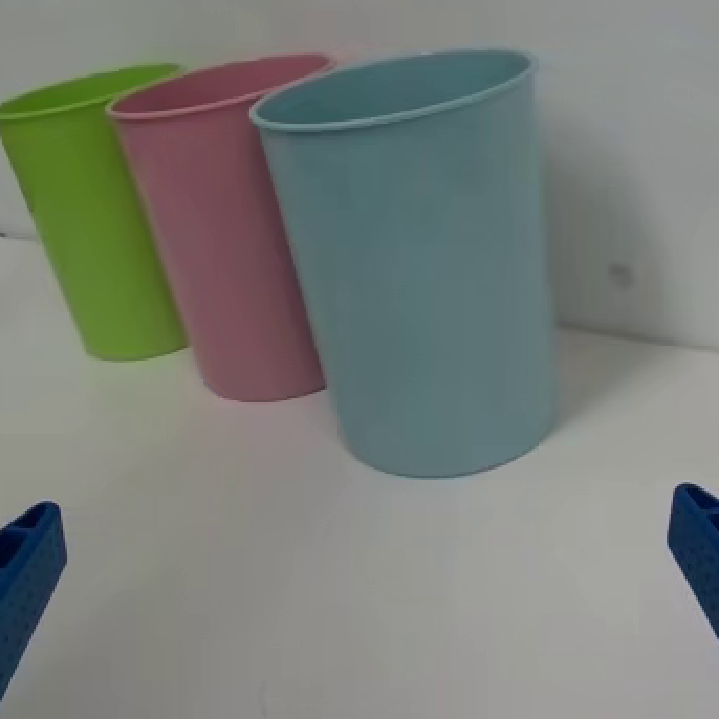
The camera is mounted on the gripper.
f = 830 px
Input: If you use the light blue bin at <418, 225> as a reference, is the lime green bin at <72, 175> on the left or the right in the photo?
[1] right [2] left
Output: 2
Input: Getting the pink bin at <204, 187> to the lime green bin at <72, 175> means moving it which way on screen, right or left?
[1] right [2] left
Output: 2
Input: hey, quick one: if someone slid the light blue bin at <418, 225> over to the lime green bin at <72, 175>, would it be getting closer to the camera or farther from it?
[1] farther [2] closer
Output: 1
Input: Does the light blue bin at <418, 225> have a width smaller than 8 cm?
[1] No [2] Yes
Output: 1
